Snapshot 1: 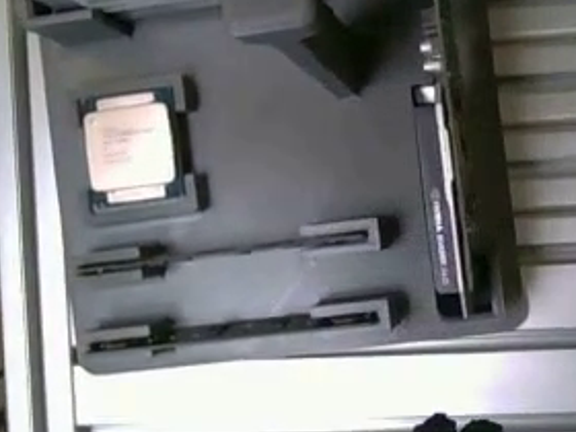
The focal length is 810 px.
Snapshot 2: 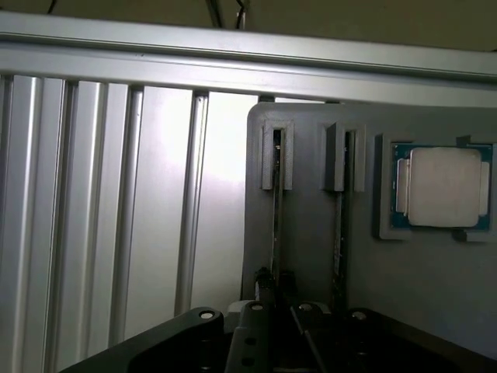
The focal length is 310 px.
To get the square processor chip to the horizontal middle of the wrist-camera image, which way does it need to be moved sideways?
left
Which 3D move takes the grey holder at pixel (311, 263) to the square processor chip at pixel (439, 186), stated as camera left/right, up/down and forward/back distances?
right: 6.5 cm / up: 4.4 cm / back: 1.4 cm
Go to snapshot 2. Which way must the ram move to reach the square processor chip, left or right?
right
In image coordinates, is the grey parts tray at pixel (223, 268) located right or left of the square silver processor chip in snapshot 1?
right
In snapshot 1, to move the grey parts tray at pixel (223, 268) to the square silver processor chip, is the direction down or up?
up
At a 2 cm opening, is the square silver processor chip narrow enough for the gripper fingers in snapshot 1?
no
